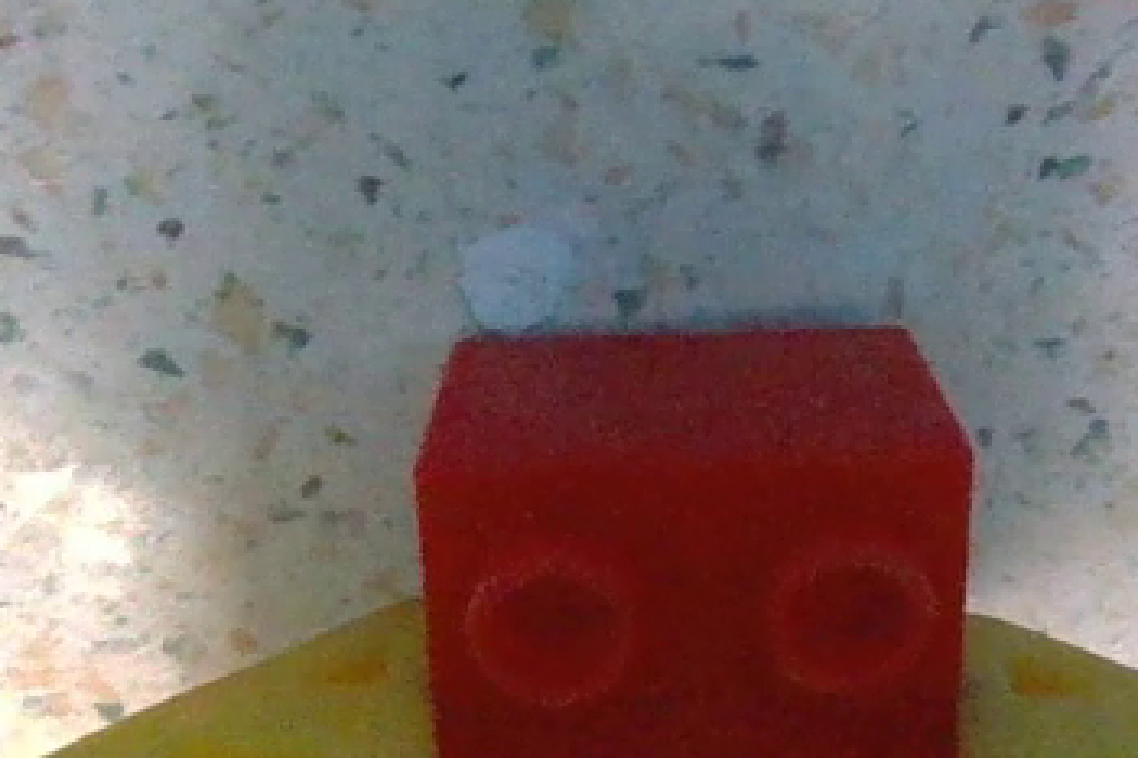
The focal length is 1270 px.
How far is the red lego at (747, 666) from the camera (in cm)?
7.2
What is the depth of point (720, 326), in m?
0.091
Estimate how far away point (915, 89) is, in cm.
8.8
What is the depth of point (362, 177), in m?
0.083
